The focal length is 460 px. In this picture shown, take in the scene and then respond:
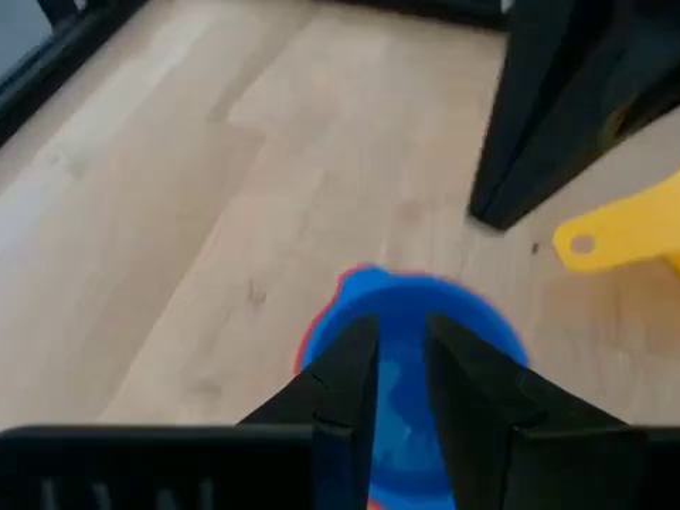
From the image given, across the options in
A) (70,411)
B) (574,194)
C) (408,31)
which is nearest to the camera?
(70,411)

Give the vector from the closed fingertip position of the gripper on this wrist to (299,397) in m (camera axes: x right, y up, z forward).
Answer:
(-0.021, 0.000, -0.042)

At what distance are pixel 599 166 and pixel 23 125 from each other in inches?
14.61

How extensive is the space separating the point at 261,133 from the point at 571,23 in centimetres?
22.5

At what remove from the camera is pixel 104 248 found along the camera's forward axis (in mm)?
255

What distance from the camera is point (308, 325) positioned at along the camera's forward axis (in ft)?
0.744

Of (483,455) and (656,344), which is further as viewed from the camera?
(656,344)

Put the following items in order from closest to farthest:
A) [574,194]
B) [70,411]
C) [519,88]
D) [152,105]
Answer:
[519,88] < [70,411] < [574,194] < [152,105]

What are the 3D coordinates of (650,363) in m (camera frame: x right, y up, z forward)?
(0.148, -0.051, 0.209)

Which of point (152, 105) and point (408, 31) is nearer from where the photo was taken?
point (152, 105)

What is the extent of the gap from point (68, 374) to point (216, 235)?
0.097 m

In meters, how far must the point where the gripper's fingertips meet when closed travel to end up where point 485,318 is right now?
0.051

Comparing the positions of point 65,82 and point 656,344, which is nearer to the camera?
point 656,344

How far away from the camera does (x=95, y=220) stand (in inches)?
10.49

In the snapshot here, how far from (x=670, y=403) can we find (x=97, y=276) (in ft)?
0.942

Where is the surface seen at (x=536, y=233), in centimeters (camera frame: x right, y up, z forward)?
(11.0, 1.2, 25.1)

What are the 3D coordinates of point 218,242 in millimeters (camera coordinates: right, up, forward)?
(-66, 7, 255)

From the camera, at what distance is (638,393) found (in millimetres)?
202

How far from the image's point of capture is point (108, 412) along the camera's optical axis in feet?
0.682

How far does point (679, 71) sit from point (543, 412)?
92mm

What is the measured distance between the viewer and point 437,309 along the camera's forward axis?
152 millimetres

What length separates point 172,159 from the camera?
0.290m

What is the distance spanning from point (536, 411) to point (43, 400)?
226 mm

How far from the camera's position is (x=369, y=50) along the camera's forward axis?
0.343 meters

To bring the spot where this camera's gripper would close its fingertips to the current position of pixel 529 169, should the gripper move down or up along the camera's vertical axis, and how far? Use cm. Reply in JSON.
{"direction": "up", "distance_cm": 4.1}

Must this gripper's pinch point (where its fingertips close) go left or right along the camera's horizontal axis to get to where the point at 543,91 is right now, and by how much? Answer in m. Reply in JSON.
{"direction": "right", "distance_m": 0.033}

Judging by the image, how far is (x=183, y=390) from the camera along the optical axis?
212mm
